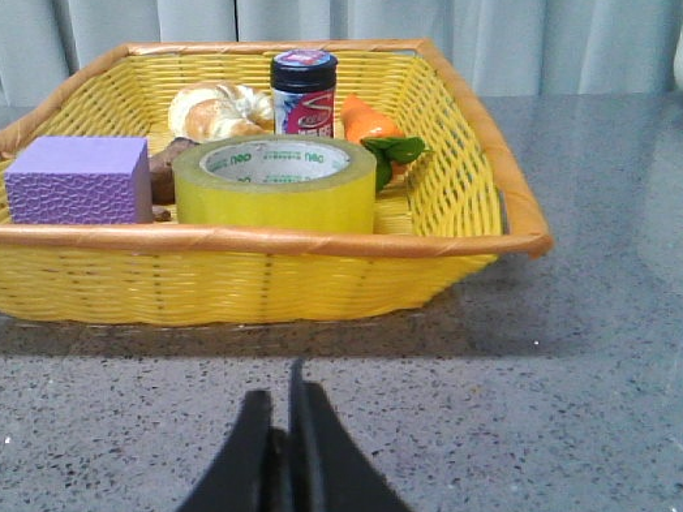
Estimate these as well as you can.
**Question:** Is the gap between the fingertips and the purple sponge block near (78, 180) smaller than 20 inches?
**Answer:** yes

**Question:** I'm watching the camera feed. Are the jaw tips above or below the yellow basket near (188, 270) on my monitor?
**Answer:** The jaw tips appear below the yellow basket near (188, 270) in the photo.

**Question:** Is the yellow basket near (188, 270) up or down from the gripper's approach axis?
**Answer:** In the gripper frame, the vertical direction toward the yellow basket near (188, 270) is down.

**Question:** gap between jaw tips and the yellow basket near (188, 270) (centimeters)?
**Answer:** The fingertips are 15.6 centimeters from the yellow basket near (188, 270).

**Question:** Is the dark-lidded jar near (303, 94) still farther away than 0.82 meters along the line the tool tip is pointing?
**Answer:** no

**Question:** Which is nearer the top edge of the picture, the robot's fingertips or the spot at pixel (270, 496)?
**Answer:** The robot's fingertips are nearer the top of the picture than the spot at pixel (270, 496).

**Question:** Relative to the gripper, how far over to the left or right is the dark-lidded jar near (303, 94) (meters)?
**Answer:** Just about 0.015 meters right.

